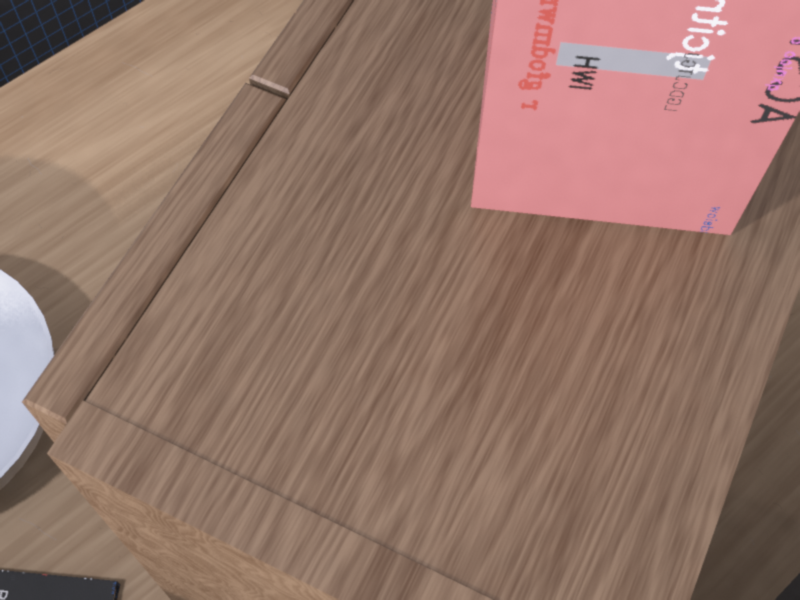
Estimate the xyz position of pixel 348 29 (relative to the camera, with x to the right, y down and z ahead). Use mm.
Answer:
(-16, -84, 329)

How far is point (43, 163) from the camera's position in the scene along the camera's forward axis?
0.851m

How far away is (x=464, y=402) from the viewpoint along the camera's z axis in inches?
10.71

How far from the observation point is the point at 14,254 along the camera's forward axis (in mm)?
812

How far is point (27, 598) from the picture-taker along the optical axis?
681 millimetres

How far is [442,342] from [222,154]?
0.087 m

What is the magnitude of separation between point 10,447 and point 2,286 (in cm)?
11.1

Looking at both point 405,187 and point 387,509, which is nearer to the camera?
point 387,509

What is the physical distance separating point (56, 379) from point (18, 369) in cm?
51.2

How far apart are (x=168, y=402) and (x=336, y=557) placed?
59 mm

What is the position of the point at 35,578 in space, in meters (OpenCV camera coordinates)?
(-0.236, 0.180, 0.687)

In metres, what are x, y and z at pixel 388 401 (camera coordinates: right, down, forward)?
(-0.003, 0.026, 0.272)

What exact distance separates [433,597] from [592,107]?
0.122 metres

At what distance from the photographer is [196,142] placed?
2.828 feet

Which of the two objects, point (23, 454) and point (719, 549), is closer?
point (23, 454)

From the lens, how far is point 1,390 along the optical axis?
75.3cm

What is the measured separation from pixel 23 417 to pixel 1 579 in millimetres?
111

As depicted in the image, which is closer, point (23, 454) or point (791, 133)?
point (791, 133)

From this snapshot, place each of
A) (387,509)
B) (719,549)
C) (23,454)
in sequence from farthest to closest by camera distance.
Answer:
(719,549)
(23,454)
(387,509)

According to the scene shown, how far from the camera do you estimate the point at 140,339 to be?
27.9 centimetres

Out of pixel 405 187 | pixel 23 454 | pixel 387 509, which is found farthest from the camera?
pixel 23 454

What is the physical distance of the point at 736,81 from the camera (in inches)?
9.44

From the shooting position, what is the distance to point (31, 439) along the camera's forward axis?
0.669 meters
